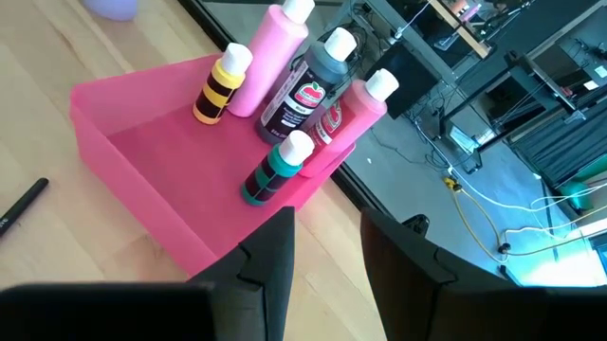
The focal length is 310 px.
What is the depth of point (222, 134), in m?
0.373
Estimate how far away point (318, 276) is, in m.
0.337
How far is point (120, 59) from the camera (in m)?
0.349
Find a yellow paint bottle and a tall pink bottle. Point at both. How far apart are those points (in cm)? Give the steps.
Yellow paint bottle: pixel (226, 77), depth ≈ 31.8 cm
Tall pink bottle: pixel (281, 34), depth ≈ 31.7 cm
Gap in the image plane ≈ 7.2 cm
Depth gap = 31.8 − 31.7 = 0.1 cm
Total distance = √(gap in the image plane² + depth gap²) = √(7.2² + 0.1²) = 7.2 cm
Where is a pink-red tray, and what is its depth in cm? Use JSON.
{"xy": [174, 164], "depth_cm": 31.3}
